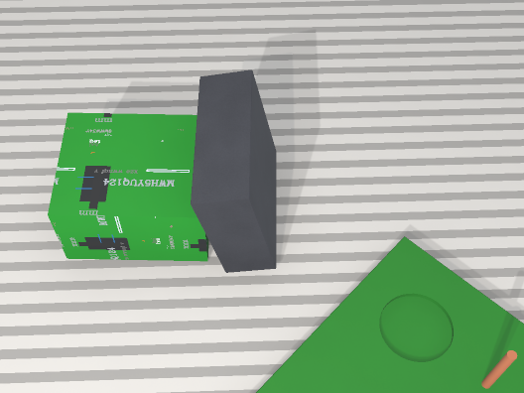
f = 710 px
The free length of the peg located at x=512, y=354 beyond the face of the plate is 4.4 centimeters.
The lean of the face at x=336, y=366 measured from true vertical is 90 deg.
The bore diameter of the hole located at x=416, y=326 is 4.2 centimeters.
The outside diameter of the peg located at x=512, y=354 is 0.5 centimeters.
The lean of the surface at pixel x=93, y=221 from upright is 0 deg.
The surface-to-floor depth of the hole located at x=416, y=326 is 0.3 centimeters.
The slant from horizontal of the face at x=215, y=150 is 12 deg.
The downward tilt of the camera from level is 56 deg.
